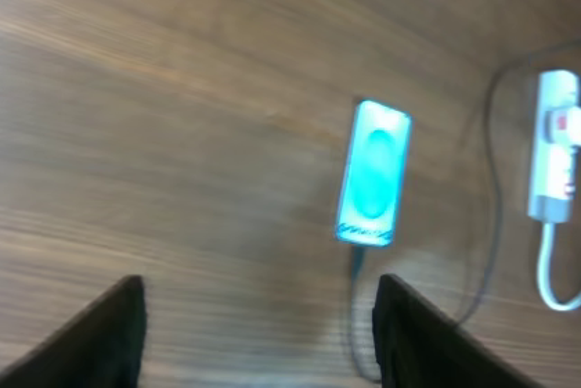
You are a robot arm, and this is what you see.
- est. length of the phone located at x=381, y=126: 5.8 inches
